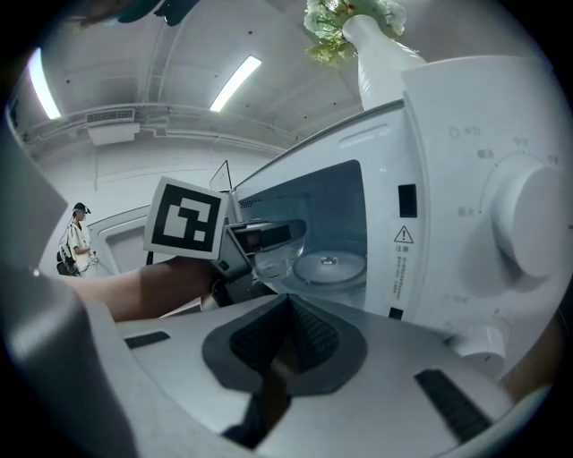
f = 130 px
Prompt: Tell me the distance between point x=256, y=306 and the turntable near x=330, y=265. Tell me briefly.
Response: About 0.24 m, straight-line.

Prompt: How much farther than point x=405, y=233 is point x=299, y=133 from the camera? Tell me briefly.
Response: Around 4.26 m, I think.

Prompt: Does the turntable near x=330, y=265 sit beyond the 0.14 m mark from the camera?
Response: Yes

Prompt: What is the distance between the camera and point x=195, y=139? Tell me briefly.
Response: About 2.51 m.

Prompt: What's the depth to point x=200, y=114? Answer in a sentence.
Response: Its depth is about 2.20 m.

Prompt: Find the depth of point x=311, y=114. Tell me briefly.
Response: Roughly 3.41 m.

